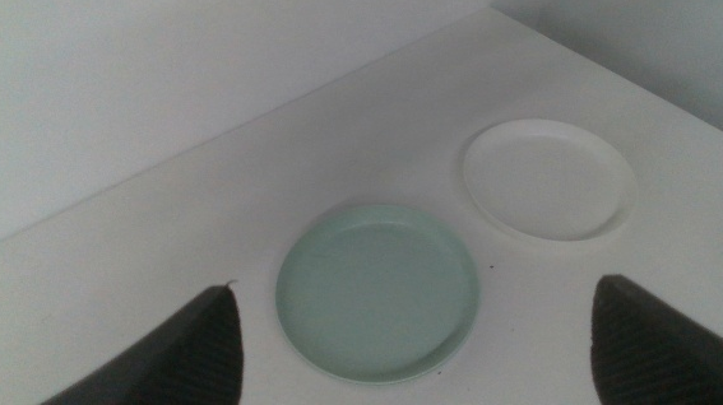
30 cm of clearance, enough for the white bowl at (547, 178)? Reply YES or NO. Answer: YES
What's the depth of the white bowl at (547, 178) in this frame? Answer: 64.7 cm
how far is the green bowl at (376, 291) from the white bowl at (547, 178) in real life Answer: 23.8 cm
